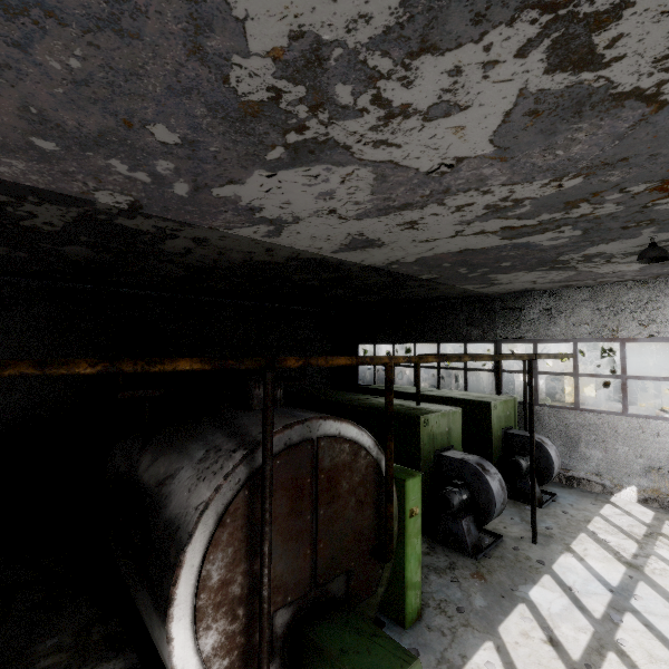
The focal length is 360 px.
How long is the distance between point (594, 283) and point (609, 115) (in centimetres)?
1051

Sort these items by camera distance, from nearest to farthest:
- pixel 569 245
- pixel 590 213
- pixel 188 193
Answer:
pixel 188 193 → pixel 590 213 → pixel 569 245

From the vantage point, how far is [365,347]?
31883mm

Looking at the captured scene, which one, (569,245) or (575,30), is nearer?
(575,30)

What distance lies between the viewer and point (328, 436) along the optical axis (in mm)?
4949

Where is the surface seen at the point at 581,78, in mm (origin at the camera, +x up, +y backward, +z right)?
(2118, -2947, 2041)

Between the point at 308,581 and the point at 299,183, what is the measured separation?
17.2 feet

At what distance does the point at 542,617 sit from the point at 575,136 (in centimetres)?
760

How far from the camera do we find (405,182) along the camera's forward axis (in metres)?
4.78

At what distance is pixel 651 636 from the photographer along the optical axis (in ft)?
19.8

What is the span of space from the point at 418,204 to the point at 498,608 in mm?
7250

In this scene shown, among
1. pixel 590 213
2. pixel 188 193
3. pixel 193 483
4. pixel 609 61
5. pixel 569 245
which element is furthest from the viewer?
pixel 569 245

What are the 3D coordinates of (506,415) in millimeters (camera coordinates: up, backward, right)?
(-2767, -12425, 5925)

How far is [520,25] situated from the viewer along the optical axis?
245cm

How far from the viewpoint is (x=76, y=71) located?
2853mm

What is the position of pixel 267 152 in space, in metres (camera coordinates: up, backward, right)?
(2.09, -4.04, -0.77)

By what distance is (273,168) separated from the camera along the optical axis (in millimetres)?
4423

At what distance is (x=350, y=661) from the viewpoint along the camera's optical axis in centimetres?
389

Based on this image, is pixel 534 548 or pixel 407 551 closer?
pixel 407 551

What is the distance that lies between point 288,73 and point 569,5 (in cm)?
199

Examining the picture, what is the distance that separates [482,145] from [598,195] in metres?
2.54

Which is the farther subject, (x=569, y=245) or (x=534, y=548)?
(x=534, y=548)

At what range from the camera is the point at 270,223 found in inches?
251
